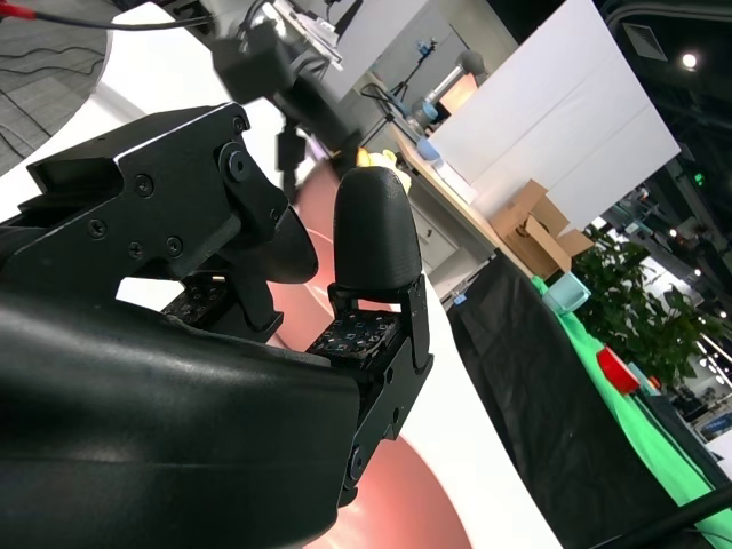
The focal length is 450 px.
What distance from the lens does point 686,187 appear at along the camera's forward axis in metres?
4.14

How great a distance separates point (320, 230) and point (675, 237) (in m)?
4.94

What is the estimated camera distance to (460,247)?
1.95 meters

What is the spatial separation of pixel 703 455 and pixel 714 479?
0.11 meters

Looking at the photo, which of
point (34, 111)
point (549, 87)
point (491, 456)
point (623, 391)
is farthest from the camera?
point (549, 87)

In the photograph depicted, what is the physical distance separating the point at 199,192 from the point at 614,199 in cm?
250.4

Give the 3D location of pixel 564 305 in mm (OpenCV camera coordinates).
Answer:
(444, 65, 1023)

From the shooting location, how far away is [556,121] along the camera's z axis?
6.564 feet

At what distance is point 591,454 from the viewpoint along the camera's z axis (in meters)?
0.79

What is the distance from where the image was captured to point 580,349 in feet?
3.03

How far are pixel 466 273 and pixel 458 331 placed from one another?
3.055ft

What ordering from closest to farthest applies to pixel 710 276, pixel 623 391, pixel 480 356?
pixel 623 391 → pixel 480 356 → pixel 710 276

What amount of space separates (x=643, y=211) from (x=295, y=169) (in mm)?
4647

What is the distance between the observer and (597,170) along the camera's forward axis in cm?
213.9

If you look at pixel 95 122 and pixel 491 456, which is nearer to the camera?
pixel 95 122

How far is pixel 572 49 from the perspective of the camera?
1869 mm

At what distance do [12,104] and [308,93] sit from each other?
1368 mm

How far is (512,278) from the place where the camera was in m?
1.09

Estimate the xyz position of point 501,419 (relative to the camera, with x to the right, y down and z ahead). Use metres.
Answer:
(0.272, 0.292, 0.924)

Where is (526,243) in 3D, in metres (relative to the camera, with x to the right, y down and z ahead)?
(0.697, -0.152, 1.998)

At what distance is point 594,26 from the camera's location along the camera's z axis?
6.033ft

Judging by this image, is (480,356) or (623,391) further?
(480,356)

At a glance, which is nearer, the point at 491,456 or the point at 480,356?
the point at 491,456
